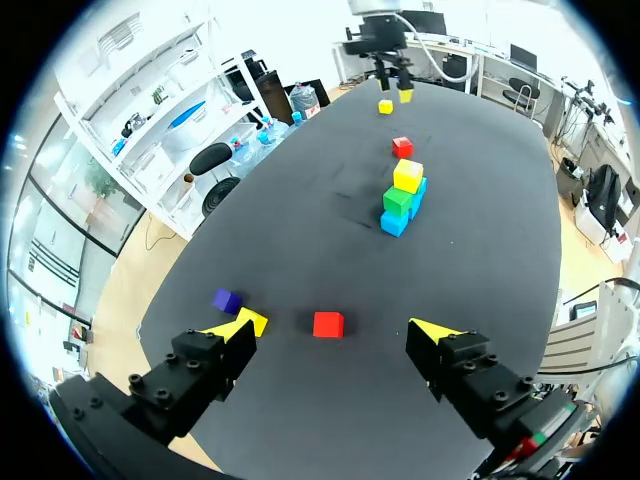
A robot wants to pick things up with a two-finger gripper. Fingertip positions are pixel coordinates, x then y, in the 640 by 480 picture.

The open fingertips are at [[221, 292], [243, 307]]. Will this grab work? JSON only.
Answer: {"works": true}

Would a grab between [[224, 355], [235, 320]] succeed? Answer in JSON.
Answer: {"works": false, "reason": "misses"}

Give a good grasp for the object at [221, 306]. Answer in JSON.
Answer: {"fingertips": [[226, 322], [233, 284]]}

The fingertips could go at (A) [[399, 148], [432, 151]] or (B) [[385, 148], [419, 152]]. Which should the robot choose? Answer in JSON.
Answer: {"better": "B", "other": "finger_hits_object"}

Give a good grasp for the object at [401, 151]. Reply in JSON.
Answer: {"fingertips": [[390, 153], [413, 148]]}

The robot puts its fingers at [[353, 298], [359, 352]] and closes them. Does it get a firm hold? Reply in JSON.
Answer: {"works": false, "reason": "misses"}

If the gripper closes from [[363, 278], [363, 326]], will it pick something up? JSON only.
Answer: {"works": false, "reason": "misses"}

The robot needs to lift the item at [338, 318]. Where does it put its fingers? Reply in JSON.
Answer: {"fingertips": [[311, 326], [352, 326]]}

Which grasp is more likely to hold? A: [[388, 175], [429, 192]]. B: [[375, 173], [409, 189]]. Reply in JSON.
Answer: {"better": "A", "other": "finger_hits_object"}

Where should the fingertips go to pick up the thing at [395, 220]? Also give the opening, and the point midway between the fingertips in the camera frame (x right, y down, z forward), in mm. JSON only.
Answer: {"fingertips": [[390, 176], [426, 193]], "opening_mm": 57, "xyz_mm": [107, -82, 266]}

